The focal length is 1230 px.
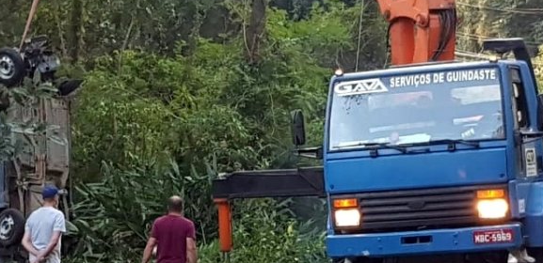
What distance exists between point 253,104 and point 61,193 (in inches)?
275

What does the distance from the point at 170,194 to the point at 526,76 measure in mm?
7154

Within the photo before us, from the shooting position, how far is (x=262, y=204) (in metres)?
19.5

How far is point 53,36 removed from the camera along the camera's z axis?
80.3 ft

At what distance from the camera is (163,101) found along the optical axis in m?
25.0

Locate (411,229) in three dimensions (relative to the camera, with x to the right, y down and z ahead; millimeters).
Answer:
(1444, 1013, 12637)

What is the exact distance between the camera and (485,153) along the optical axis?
12506 millimetres

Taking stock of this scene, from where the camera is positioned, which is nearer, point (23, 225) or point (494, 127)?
point (494, 127)

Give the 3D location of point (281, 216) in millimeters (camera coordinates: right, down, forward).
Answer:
(167, 1372, 19793)

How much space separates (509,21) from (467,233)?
203ft

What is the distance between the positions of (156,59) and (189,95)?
2225 mm

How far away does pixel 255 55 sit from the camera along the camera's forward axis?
25476 mm

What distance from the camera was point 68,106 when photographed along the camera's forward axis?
59.4 feet

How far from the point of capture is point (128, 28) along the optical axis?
26169mm

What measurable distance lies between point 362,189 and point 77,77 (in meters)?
10.9

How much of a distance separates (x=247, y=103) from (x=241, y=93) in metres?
0.27

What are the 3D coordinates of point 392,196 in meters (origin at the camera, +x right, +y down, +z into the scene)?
(1.25, 0.68, 12.69)

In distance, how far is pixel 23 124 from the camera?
1586cm

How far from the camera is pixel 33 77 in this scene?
52.1 feet

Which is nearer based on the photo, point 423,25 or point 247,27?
point 423,25

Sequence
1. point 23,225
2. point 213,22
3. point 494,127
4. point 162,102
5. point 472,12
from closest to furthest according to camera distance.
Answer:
point 494,127 → point 23,225 → point 162,102 → point 213,22 → point 472,12

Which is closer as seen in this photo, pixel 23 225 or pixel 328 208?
pixel 328 208

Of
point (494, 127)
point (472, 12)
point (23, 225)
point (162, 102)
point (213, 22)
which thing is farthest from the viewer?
point (472, 12)
